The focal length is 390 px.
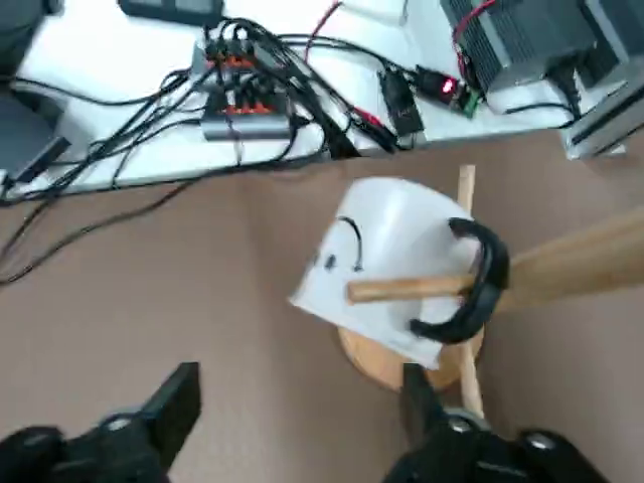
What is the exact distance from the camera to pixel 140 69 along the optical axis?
452mm

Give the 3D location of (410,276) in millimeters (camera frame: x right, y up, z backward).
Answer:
(41, -14, -186)

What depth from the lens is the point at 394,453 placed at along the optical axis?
37.1cm

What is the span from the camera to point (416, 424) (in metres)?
0.118

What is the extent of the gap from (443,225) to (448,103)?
0.320 metres

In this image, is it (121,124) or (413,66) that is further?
(413,66)

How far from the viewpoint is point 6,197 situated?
1.349ft

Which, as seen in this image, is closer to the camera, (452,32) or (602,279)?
(602,279)

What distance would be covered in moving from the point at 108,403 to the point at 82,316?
0.292ft

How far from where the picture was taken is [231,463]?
36.2 centimetres

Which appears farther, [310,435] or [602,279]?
[310,435]

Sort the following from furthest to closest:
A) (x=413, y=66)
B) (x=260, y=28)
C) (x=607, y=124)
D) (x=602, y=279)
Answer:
1. (x=413, y=66)
2. (x=260, y=28)
3. (x=607, y=124)
4. (x=602, y=279)

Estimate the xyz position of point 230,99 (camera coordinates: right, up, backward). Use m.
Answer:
(-0.100, 0.160, -0.419)

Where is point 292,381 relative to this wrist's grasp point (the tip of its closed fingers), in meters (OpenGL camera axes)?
(-0.023, -0.082, -0.226)

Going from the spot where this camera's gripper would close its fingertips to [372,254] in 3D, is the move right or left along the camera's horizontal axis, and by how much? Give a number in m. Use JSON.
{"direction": "right", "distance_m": 0.032}

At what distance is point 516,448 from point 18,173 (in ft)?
1.514

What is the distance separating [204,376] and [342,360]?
0.446 ft

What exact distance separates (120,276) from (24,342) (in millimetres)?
108

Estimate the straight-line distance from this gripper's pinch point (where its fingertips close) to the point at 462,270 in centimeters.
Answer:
9.1

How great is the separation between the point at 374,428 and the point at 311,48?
16.95 inches

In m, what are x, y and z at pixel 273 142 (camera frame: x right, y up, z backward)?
(-0.057, 0.118, -0.440)

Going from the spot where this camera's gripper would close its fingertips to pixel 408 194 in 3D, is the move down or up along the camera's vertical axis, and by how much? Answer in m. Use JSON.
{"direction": "up", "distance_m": 0.077}

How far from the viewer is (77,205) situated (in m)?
0.413

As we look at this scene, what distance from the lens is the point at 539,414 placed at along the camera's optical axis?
0.385 metres

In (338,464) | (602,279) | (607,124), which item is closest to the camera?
(602,279)

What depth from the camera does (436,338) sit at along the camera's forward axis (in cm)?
18.2

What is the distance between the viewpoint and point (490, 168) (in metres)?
0.444
